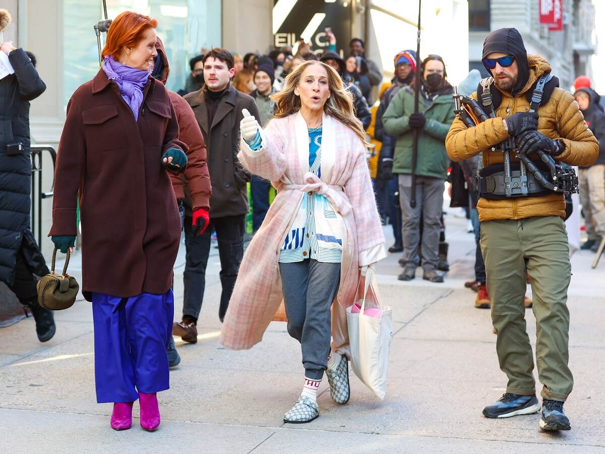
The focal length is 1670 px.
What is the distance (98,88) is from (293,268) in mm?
1436

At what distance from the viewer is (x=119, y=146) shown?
8093 millimetres

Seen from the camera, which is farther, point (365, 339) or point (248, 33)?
point (248, 33)

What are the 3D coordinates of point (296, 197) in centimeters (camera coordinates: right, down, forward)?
(-3, -15, 872)

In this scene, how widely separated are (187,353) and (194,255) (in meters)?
0.73

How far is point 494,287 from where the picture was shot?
28.0 ft

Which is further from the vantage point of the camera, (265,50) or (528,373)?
(265,50)

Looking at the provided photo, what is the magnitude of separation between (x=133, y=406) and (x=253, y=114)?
3167mm

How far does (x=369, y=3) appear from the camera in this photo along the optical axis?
35055 millimetres

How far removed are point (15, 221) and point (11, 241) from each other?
165 mm

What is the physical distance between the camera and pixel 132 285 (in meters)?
8.12

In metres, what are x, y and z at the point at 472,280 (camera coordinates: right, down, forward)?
(1.65, 0.52, 16.19)

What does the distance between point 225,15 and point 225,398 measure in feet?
58.8

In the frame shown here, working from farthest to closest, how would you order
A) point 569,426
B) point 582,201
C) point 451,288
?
point 582,201 → point 451,288 → point 569,426

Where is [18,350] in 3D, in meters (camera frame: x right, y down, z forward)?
(-1.89, 0.82, 11.14)

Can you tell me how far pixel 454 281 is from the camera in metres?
16.5

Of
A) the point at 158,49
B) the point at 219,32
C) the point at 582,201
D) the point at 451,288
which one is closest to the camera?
the point at 158,49

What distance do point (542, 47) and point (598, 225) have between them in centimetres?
5796

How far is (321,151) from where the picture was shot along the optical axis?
8.79 meters

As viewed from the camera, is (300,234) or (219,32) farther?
(219,32)

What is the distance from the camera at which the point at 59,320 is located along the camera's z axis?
1296 cm

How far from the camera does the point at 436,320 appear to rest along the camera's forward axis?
13218 mm

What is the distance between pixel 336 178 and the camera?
8.78 metres
